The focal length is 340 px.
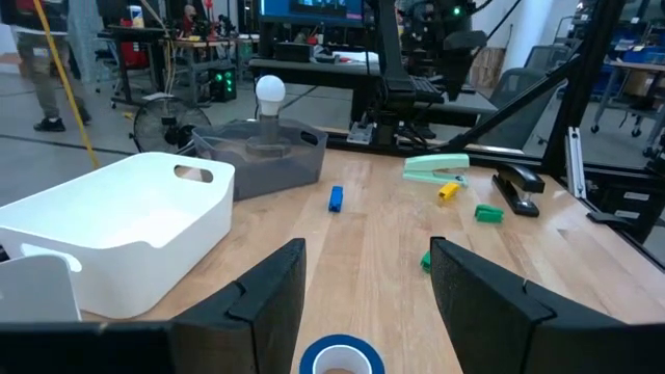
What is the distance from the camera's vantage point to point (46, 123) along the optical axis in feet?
10.853

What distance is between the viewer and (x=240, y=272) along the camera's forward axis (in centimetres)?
35.7

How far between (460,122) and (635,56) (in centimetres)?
483.6

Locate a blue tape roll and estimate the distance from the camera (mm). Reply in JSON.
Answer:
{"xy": [338, 356], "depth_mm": 252}

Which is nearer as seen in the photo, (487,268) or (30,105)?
(487,268)

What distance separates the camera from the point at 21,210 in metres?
0.295

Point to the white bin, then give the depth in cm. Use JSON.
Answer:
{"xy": [125, 229], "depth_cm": 40.5}

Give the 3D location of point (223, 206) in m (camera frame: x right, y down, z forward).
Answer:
(-0.129, 0.018, 0.391)

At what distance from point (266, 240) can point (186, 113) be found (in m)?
2.350

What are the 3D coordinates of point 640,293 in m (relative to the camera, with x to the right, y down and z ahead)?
(0.341, 0.115, 0.372)

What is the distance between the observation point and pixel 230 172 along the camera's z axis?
16.06 inches

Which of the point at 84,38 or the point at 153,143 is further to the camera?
the point at 84,38

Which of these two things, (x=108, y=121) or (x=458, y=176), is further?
(x=108, y=121)

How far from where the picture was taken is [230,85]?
4.691m

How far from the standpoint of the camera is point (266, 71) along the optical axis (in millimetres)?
1071

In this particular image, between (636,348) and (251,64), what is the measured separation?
114.6 cm

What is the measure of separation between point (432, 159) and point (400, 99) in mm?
163

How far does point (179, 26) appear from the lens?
3.966 m

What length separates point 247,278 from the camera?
76 mm
